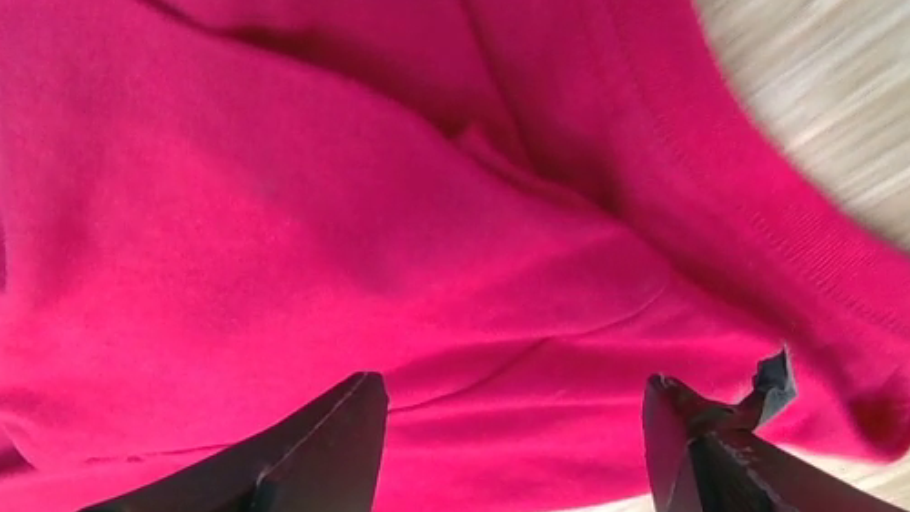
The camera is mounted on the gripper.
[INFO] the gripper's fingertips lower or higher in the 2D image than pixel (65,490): higher
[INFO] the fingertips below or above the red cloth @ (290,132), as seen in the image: below
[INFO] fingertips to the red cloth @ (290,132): 2.9 inches
